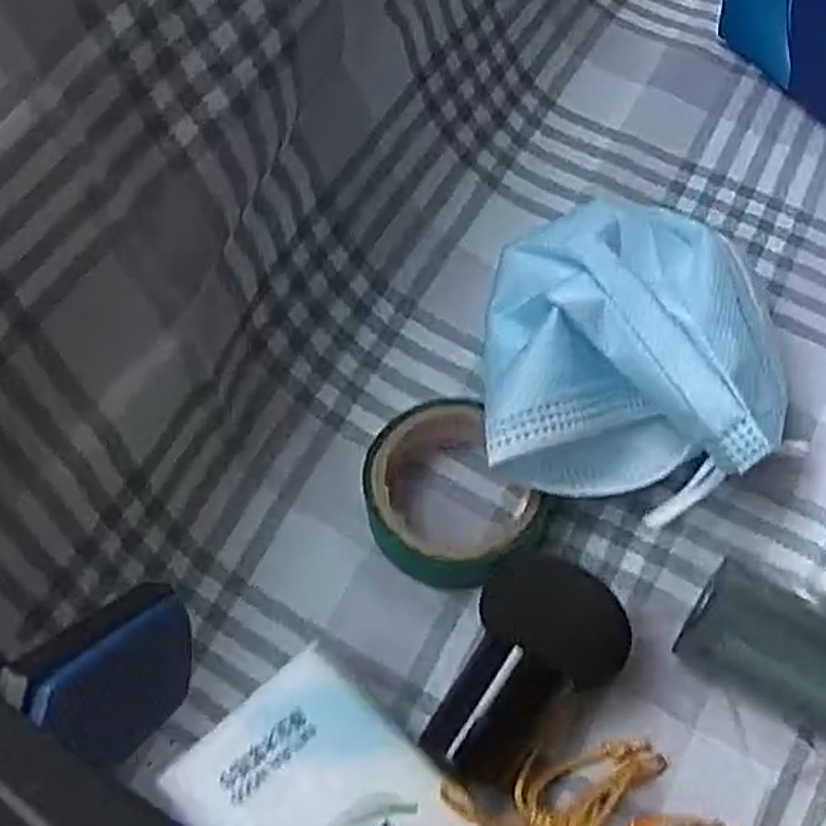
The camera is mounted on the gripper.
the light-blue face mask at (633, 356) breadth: 0.079 metres
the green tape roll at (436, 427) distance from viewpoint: 0.284 metres
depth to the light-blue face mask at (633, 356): 0.263 metres
